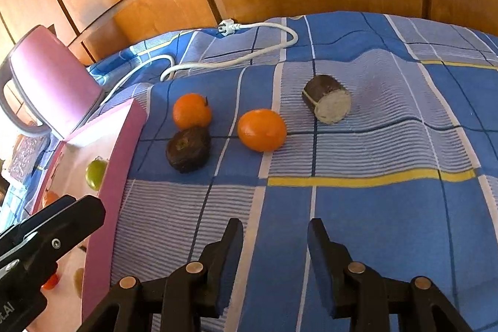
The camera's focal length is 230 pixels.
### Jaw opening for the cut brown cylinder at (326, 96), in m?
Approximately 0.041 metres

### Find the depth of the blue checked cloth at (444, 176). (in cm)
Approximately 12.6 centimetres

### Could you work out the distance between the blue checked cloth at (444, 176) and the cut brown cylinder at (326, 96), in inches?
Approximately 4.2 inches

